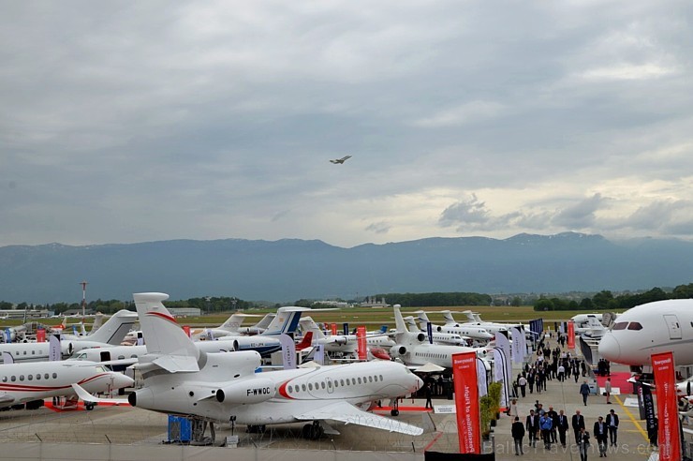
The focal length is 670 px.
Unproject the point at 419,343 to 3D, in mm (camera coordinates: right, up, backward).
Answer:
(5521, -8585, -51062)

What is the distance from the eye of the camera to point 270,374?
87.8 ft

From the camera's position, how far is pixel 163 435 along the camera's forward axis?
2730 centimetres

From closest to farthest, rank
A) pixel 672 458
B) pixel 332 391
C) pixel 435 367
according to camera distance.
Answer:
pixel 672 458
pixel 332 391
pixel 435 367

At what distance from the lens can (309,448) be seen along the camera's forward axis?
2467 centimetres

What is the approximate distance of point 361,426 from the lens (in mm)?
27641

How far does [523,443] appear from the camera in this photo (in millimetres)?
24531

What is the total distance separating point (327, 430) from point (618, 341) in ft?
37.9

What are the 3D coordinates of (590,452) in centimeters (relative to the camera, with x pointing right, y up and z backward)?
(836, -759, -2302)

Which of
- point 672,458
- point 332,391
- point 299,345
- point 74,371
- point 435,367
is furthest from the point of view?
point 299,345

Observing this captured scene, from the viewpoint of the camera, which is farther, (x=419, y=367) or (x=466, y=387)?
(x=419, y=367)

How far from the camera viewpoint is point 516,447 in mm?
22625

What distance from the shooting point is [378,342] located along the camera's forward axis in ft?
202

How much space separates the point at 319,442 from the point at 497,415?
8.12 m

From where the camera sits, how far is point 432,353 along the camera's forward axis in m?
47.8

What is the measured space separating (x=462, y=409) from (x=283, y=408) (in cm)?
900

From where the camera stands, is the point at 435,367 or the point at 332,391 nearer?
the point at 332,391

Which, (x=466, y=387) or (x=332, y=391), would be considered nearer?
(x=466, y=387)

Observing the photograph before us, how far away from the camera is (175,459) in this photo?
17406 mm

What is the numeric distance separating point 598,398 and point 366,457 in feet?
77.6

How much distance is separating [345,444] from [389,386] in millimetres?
4979

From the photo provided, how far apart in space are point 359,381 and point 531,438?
761 centimetres

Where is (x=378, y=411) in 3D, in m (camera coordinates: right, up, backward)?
(1.56, -8.77, -32.47)
